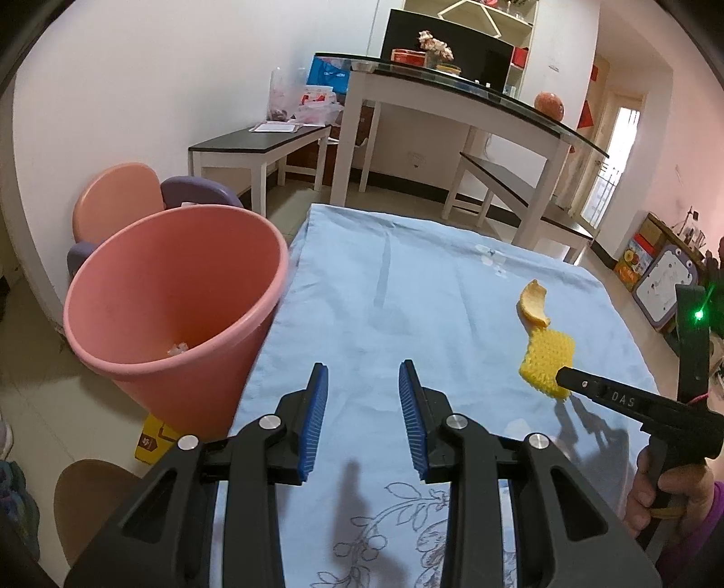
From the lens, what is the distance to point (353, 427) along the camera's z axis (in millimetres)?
164

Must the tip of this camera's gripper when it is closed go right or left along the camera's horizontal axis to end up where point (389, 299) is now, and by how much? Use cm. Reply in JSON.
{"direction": "right", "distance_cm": 2.5}

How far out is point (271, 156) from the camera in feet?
2.631

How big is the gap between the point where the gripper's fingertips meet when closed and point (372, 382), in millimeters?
68

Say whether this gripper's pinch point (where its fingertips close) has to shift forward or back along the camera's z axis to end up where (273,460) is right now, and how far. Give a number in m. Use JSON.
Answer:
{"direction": "back", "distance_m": 0.065}

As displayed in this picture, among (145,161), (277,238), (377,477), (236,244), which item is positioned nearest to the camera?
(377,477)

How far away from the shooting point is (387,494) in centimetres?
13.4

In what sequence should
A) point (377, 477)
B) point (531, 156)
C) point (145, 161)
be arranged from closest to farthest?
point (377, 477), point (145, 161), point (531, 156)

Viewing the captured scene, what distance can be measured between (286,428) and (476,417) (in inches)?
6.24

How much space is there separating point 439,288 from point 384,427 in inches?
6.61

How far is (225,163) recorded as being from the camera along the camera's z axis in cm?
76.3

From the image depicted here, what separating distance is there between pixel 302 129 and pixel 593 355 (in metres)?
1.324

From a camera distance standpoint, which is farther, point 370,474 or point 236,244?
point 236,244

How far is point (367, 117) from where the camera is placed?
1439 mm

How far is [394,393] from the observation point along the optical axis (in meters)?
0.190

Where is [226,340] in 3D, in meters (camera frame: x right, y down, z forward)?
(-0.082, 0.026, 0.153)

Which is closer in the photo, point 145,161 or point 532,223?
point 145,161

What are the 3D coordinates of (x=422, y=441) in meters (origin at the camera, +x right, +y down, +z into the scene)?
(0.018, 0.043, 0.075)

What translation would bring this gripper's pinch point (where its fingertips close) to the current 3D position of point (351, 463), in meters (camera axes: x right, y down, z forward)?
(-0.007, 0.064, 0.015)

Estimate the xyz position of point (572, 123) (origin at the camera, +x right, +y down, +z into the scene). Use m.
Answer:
(1.533, -1.283, 1.288)

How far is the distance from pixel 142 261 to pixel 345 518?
0.322 metres

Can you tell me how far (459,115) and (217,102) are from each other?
878 millimetres

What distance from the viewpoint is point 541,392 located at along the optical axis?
20.7 centimetres

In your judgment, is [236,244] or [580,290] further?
[580,290]

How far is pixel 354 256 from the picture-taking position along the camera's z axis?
298mm

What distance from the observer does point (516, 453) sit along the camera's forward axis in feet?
0.219

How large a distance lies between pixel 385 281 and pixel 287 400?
0.200 m
